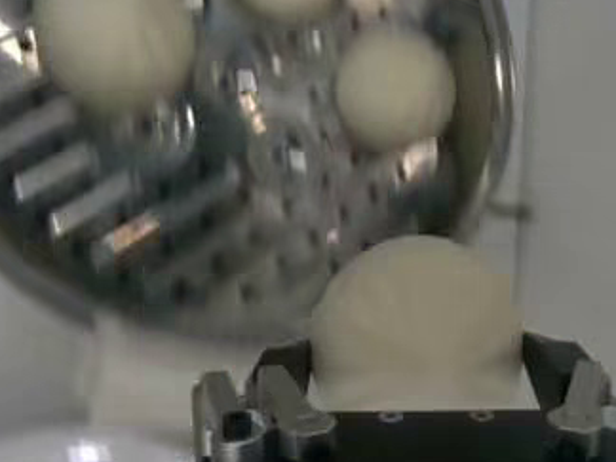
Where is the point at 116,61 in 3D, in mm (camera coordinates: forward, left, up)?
(309, 89, 81)

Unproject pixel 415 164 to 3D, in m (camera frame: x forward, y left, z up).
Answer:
(0.377, -0.066, 0.041)

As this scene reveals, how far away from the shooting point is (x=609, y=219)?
496 mm

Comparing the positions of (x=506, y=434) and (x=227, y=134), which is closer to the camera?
(x=506, y=434)

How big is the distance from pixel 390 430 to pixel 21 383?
0.352 meters

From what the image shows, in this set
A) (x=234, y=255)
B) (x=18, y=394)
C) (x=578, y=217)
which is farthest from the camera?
(x=578, y=217)

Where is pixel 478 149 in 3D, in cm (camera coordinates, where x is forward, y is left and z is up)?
(34.3, -9.6, 4.6)

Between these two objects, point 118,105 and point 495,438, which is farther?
point 118,105

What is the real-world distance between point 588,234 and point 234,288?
0.329 meters

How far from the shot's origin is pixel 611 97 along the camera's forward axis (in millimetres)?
520

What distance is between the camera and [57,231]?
1.052 feet

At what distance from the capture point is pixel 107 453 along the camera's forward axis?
430mm

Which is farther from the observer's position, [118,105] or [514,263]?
[514,263]

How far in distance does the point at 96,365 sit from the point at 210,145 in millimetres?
134

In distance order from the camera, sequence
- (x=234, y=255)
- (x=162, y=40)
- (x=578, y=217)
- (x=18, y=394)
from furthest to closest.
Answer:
(x=578, y=217)
(x=18, y=394)
(x=234, y=255)
(x=162, y=40)

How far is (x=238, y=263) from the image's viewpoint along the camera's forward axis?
0.351 metres

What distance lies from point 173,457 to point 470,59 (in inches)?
12.66

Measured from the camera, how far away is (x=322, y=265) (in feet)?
1.203

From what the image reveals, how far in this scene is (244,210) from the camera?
0.355 meters

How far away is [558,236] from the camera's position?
1.814 feet

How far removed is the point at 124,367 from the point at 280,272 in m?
0.110

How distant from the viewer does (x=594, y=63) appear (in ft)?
1.801

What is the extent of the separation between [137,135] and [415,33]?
0.549 feet
